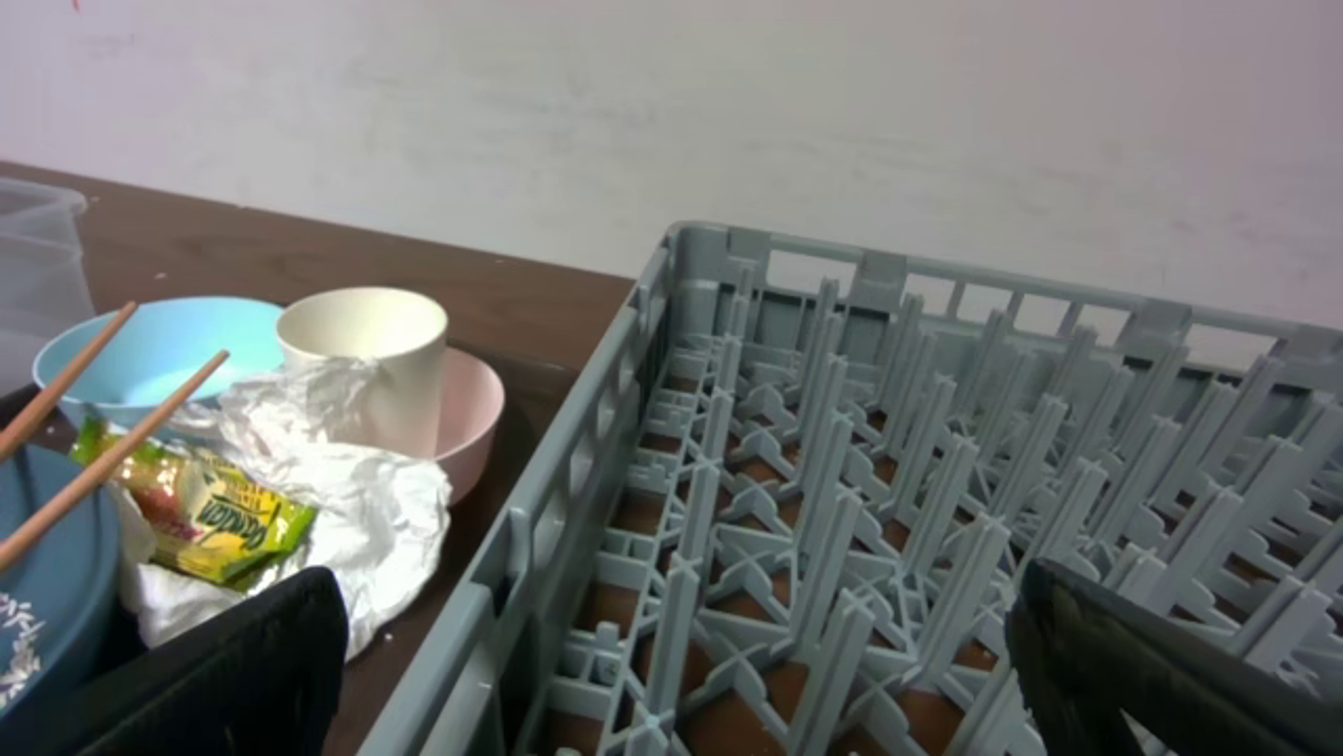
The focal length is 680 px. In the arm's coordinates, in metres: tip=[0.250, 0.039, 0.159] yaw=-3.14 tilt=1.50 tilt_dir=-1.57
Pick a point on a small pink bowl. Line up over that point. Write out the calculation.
Small pink bowl: at (473, 387)
Spot straight below the gripper: below the image
Error right in the image ~ -0.100 m
Error up in the image ~ 0.262 m
Image right, in the arm's axes = (cos(yaw), sin(yaw)) = (cos(-3.14), sin(-3.14)) = (-1.000, -0.002)
Image up, in the arm's axes = (-sin(yaw), cos(yaw)) = (0.002, -1.000)
Move = error right * image right + error up * image up = -0.100 * (-1.000, -0.002) + 0.262 * (0.002, -1.000) = (0.101, -0.262) m
New position = tip + move = (0.250, 0.039) + (0.101, -0.262) = (0.351, -0.223) m
Length of the move = sqrt(0.101**2 + (-0.262)**2) = 0.281 m
Lined up before moving (within 0.02 m)? 0.281 >= 0.02, so no
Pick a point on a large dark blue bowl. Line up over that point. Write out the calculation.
Large dark blue bowl: at (57, 589)
Spot straight below the gripper: below the image
Error right in the image ~ -0.204 m
Error up in the image ~ 0.103 m
Image right, in the arm's axes = (cos(yaw), sin(yaw)) = (cos(-3.14), sin(-3.14)) = (-1.000, -0.002)
Image up, in the arm's axes = (-sin(yaw), cos(yaw)) = (0.002, -1.000)
Move = error right * image right + error up * image up = -0.204 * (-1.000, -0.002) + 0.103 * (0.002, -1.000) = (0.204, -0.103) m
New position = tip + move = (0.250, 0.039) + (0.204, -0.103) = (0.454, -0.064) m
Length of the move = sqrt(0.204**2 + (-0.103)**2) = 0.229 m
Lined up before moving (within 0.02 m)? 0.229 >= 0.02, so no
